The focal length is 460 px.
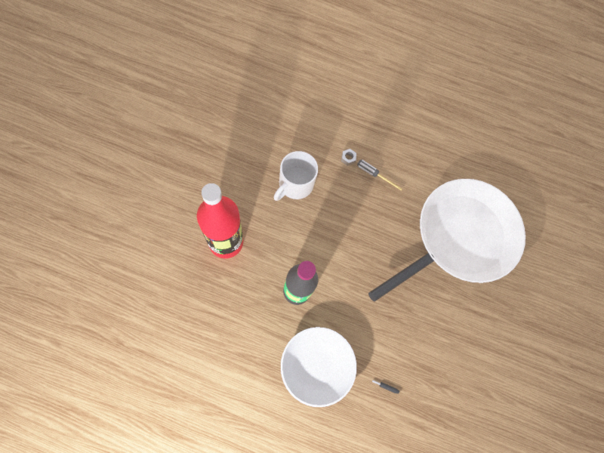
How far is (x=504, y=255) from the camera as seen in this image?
1032mm

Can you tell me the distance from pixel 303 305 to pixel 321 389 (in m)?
0.172

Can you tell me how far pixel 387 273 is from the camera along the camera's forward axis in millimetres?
1011

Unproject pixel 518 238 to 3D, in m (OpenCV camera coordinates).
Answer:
(0.486, 0.026, 1.025)

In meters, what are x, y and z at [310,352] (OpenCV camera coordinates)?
(0.018, 0.262, 0.944)

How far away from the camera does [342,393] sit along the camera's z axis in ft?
2.924

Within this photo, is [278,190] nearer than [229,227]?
No

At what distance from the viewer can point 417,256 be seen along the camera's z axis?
1.028 metres

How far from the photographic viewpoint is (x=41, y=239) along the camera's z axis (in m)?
0.970

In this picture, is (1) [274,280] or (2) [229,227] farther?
(1) [274,280]

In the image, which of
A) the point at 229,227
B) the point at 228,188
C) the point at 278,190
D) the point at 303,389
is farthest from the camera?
the point at 228,188

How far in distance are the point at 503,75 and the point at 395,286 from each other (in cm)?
66.5

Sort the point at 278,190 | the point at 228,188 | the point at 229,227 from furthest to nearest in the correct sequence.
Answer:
the point at 228,188 → the point at 278,190 → the point at 229,227

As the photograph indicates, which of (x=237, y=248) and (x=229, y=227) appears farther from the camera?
(x=237, y=248)

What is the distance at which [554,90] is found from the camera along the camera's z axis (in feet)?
3.904

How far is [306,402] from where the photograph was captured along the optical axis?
34.54 inches

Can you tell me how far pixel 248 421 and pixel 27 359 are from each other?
45.3 centimetres

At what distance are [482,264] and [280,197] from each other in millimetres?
481

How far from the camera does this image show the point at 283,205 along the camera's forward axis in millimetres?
1037

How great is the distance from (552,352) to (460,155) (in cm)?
48.8

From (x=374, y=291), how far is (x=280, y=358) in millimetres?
237

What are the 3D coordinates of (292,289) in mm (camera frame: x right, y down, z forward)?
(-17, 116, 837)

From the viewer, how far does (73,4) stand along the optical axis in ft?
3.758
